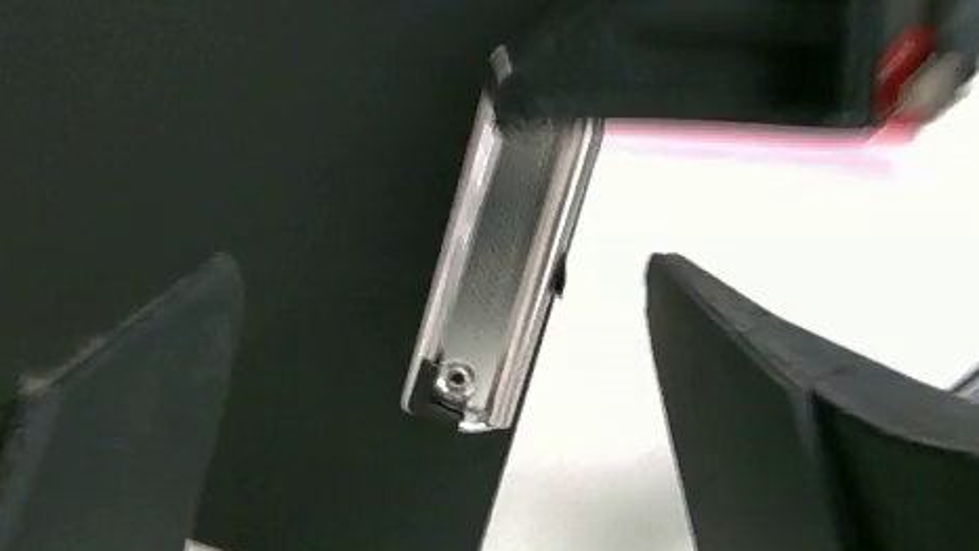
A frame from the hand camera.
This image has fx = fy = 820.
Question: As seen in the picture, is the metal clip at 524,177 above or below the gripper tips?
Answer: above

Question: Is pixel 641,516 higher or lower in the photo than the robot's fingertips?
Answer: lower

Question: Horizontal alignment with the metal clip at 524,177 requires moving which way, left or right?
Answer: right

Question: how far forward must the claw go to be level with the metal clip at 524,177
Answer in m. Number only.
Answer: 0.052

